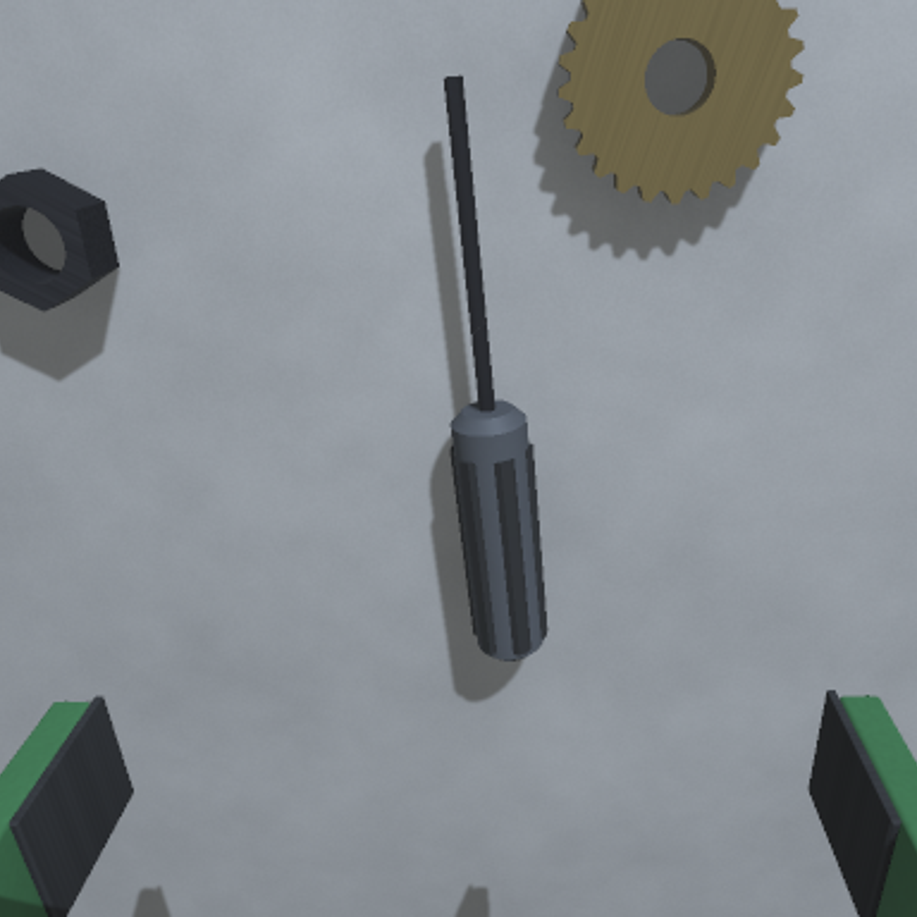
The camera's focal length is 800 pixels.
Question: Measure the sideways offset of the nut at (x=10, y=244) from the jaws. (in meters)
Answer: Estimate: 0.109 m to the left.

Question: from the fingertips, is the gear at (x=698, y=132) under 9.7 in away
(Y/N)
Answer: Y.

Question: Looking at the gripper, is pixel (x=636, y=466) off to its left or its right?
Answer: Should be right.

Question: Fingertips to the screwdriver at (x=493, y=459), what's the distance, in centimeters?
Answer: I'd put it at 8.4 cm.

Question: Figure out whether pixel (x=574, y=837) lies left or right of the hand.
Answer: Going by the photo, right.

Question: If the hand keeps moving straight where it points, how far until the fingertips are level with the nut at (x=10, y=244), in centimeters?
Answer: 9.8 cm more.

